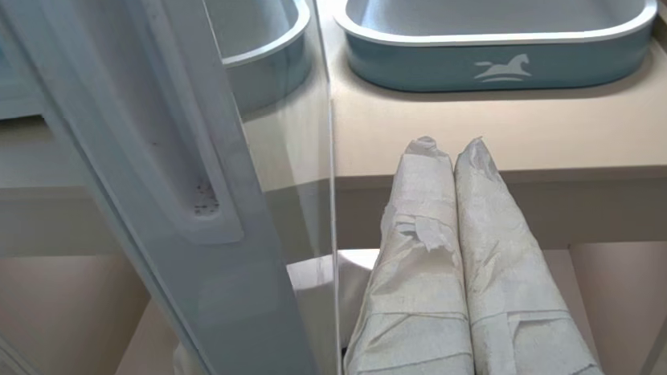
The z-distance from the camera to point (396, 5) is 0.715 m.
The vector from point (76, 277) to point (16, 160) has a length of 0.356 m.
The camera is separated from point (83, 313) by 0.854 m.
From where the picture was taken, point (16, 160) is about 0.538 m away.
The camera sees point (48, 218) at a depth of 0.533 m.
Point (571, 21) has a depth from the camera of 0.617 m.
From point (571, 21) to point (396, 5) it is 0.233 m.
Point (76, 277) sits 0.843 m from the camera.
